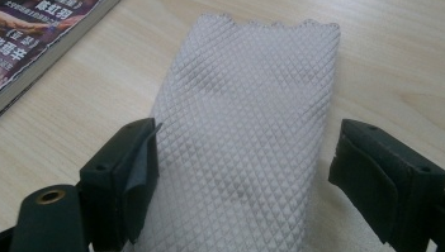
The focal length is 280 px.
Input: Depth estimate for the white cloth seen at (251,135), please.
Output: 9.7 cm
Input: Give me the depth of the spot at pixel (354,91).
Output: 13.4 cm
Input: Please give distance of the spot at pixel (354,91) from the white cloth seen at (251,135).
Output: 6.8 cm
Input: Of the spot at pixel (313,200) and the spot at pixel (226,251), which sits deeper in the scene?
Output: the spot at pixel (313,200)
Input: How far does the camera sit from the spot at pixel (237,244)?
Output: 8.2 cm
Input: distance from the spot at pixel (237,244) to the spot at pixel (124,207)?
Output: 3.5 cm
